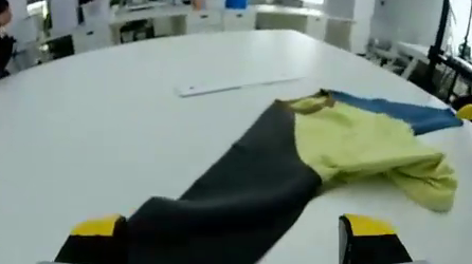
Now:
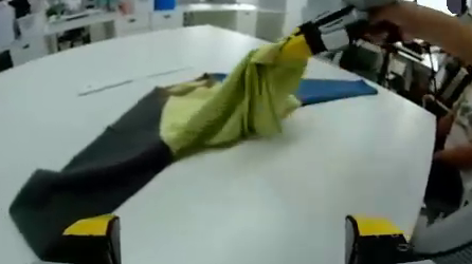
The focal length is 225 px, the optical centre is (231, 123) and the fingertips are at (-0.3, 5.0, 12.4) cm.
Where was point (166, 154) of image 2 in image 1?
[315, 187]
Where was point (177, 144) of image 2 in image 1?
[328, 176]
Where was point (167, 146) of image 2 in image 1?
[320, 177]
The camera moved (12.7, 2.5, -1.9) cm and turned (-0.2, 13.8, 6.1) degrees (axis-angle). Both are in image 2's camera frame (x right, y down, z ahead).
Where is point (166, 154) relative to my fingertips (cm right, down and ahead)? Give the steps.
Match in image 1: (315, 187)
Lens distortion: too large to triangulate
Estimated depth ≈ 26.9 cm
Right of the camera ≈ -8.0 cm
Down from the camera ≈ 3.8 cm
Offset = (right, down, depth) − fingertips = (-8.0, 3.8, 26.9) − (-0.3, 5.0, 12.4) = (-7.7, -1.2, 14.5) cm
If I closed now, would that point be between the fingertips? no
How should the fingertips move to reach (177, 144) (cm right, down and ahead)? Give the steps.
Match in image 1: (328, 176)
Lens distortion: too large to triangulate
Estimated depth ≈ 27.8 cm
Right of the camera ≈ -6.9 cm
Down from the camera ≈ 2.6 cm
Offset = (right, down, depth) − fingertips = (-6.9, 2.6, 27.8) − (-0.3, 5.0, 12.4) = (-6.6, -2.4, 15.4) cm
If I closed now, would that point be between the fingertips? no
